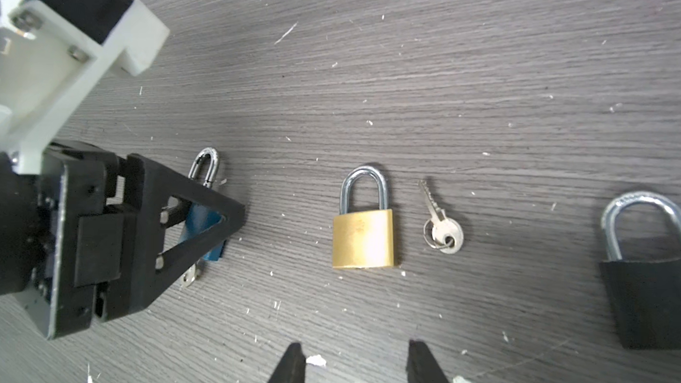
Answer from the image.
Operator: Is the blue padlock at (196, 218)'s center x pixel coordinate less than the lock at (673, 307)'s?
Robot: yes
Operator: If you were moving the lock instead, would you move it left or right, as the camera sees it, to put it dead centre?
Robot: left
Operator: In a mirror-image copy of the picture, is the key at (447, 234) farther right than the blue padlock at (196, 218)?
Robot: no
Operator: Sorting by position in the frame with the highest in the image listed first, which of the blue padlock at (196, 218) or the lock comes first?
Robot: the blue padlock
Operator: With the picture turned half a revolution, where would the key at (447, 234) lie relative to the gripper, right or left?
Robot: left
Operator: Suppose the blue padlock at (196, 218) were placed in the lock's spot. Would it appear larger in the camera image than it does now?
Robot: yes
